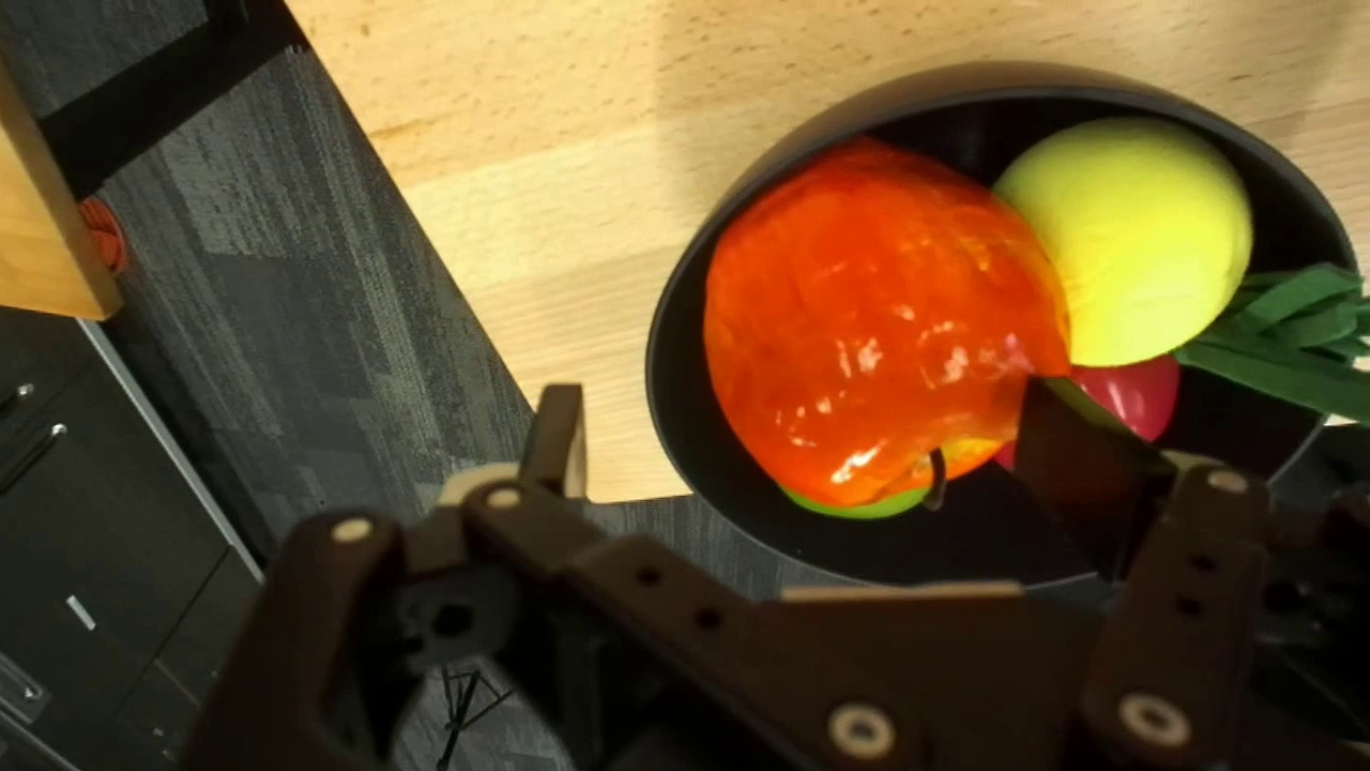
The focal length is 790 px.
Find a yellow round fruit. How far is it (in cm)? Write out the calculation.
Pixel: (1133, 237)
Opposite edges: (1090, 122), (1187, 340)
Size in pixels = √((1187 − 1090)² + (340 − 122)²) = 239 px
Physical size ≈ 5.4 cm
Distance = focal length × physical size / size in pixels = 790 × 5.4 / 239 = 17.8 cm
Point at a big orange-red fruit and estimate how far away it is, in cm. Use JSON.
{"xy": [879, 311], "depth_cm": 15.3}
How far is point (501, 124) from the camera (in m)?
0.244
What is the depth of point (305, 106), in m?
1.201
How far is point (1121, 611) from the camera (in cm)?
8.1
